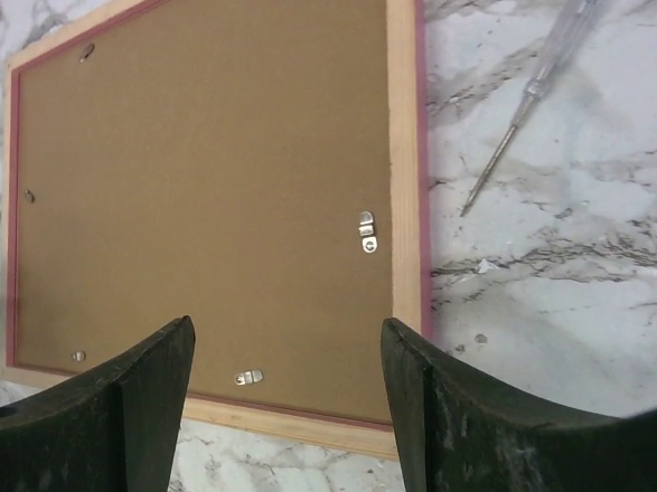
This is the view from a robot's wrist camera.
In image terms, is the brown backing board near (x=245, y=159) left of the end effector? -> Yep
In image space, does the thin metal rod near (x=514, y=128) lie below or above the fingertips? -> The thin metal rod near (x=514, y=128) appears above the fingertips in the picture.
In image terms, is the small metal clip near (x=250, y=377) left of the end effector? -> Yep
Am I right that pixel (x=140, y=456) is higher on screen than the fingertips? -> Nope.
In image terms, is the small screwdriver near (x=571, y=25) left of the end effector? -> Nope
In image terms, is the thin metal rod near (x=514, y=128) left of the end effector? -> Nope
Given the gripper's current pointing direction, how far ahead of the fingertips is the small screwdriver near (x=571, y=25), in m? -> The small screwdriver near (x=571, y=25) is 0.144 metres ahead.
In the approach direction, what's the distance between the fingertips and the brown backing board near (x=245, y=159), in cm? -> Roughly 17.0 centimetres.
